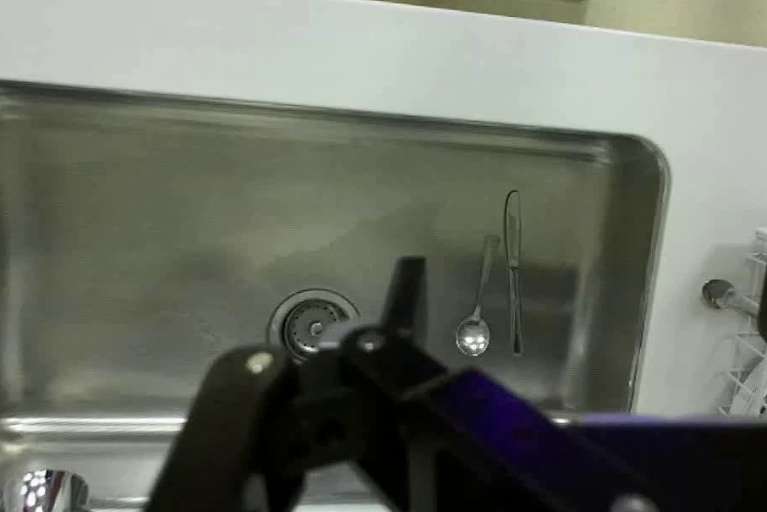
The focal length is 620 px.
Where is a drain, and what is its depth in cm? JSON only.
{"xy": [311, 309], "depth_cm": 75.7}
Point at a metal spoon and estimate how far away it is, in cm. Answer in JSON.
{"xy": [473, 330], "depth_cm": 79.6}
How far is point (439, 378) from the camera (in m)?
0.10
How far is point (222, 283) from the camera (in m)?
0.73
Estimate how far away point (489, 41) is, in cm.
59.4
